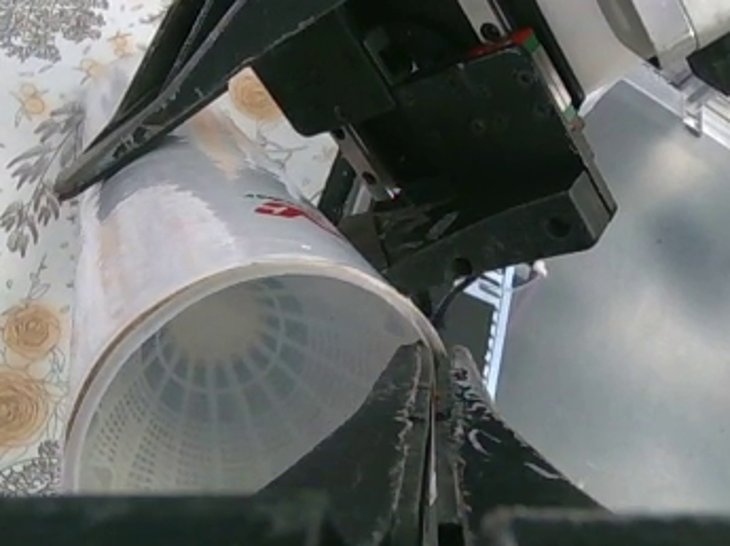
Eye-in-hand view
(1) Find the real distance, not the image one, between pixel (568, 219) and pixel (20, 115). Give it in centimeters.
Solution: approximately 36.6 cm
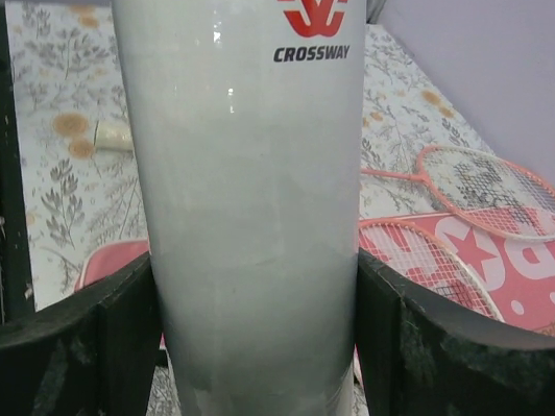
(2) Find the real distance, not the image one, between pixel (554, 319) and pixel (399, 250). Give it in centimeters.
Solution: approximately 20.2 cm
